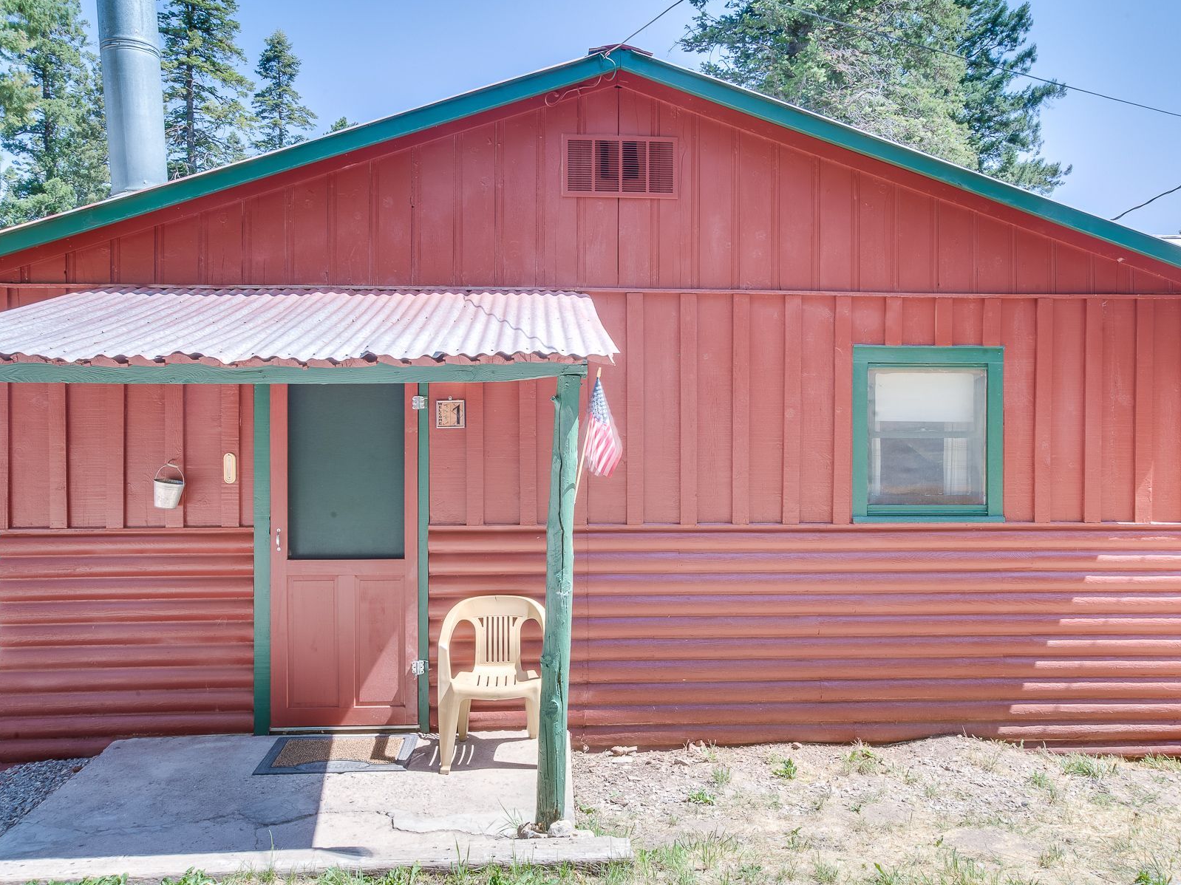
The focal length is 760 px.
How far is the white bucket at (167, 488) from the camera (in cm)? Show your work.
Endpoints: (169, 462), (169, 509)
Physical size ≈ 29.7 cm
Size in pixels = 509 − 462 = 47 px
Distance = focal length × physical size / size in pixels = 760 × 29.7 / 47 = 480.3 cm
